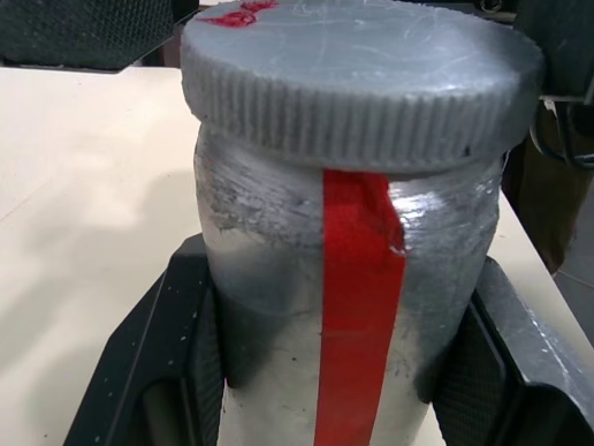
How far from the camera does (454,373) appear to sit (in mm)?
73

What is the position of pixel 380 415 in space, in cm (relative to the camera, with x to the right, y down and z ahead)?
(1.3, 3.1, 7.2)

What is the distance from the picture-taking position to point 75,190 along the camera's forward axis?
0.37 meters

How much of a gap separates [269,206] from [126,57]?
0.05m

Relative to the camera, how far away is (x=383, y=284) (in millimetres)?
58

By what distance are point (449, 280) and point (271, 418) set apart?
38 mm

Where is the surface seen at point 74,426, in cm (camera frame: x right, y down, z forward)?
(-2.8, 2.6, 5.7)

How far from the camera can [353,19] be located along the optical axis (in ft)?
0.23

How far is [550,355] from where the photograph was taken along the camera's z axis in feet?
0.20

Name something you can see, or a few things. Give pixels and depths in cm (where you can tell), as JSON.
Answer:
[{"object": "lid", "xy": [358, 74]}, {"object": "jar", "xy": [353, 316], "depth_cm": 6.0}]

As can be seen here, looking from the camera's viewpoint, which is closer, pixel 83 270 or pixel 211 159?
pixel 211 159

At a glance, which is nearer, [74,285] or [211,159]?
[211,159]

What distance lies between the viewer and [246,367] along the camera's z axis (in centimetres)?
7.2

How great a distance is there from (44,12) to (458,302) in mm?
73

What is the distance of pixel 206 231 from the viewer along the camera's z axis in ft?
0.22

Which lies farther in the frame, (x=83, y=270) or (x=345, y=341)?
(x=83, y=270)

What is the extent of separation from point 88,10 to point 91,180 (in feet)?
1.13

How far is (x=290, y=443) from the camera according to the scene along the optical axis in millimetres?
76
